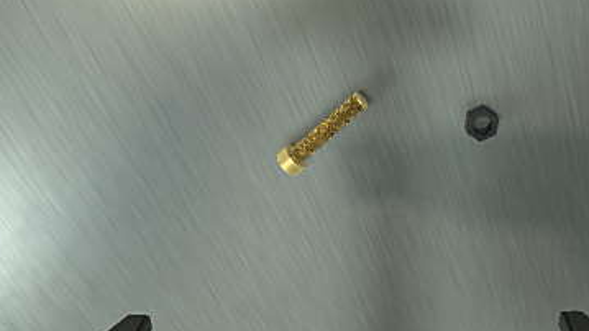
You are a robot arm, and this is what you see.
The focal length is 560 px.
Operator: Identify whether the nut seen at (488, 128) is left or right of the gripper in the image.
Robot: Right
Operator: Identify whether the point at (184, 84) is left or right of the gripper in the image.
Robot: Left
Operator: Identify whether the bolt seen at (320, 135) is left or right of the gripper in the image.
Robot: Left
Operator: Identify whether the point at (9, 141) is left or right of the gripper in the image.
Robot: Left
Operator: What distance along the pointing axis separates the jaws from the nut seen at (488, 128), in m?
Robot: Roughly 0.117 m
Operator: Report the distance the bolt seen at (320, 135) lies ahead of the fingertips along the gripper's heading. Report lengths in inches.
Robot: Roughly 4.4 in
